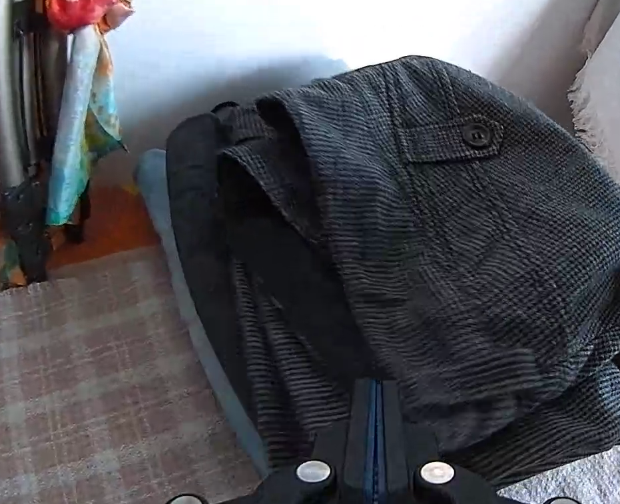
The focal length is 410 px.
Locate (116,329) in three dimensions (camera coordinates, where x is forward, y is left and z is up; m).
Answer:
(0.233, 0.122, -0.045)

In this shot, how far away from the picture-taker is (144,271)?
0.882ft

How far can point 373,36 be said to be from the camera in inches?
14.86

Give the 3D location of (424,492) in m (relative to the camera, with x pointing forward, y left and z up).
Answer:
(0.068, -0.021, -0.047)

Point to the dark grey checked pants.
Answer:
(441,235)

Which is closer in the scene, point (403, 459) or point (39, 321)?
point (403, 459)

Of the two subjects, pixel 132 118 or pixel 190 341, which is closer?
pixel 190 341

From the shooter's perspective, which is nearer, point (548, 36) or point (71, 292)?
point (71, 292)

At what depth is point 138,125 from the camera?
349 mm

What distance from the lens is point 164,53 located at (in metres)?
0.31

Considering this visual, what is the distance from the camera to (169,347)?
0.23 metres

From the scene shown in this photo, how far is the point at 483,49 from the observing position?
0.43 metres

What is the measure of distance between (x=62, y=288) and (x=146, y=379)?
100 mm

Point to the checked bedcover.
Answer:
(8,401)

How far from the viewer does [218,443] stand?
7.57 inches

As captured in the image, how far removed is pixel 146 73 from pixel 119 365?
24.4 centimetres

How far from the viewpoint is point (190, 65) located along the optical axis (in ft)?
1.08

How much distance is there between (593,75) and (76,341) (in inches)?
24.87

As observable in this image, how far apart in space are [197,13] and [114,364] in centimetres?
27.6
